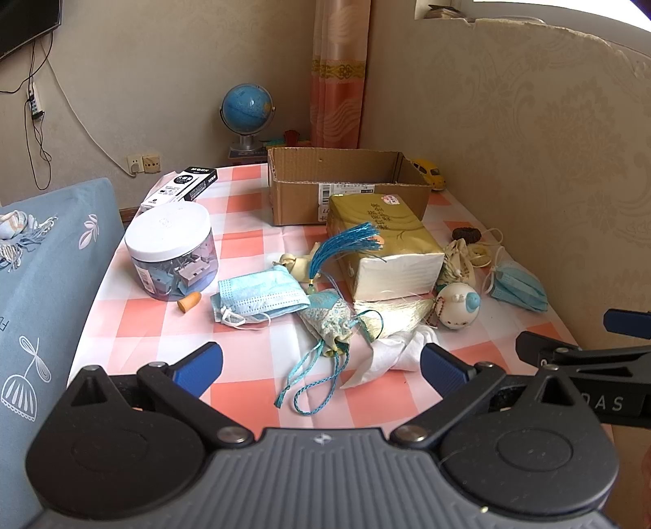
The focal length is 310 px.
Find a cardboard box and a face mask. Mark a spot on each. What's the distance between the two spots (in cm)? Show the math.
Cardboard box: pixel (376, 175), depth ≈ 53.0 cm
Face mask: pixel (261, 296), depth ≈ 28.1 cm
Difference across the image ≈ 25.4 cm
Depth difference = 53.0 - 28.1 = 24.9 cm
Distance = sqrt(difference across the image^2 + depth difference^2) = sqrt(25.4^2 + 24.9^2) = 35.6 cm
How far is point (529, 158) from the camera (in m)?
0.352
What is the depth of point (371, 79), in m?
0.848
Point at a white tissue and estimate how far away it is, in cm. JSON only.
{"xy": [396, 351], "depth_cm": 23.5}
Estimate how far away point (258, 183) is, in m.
0.530
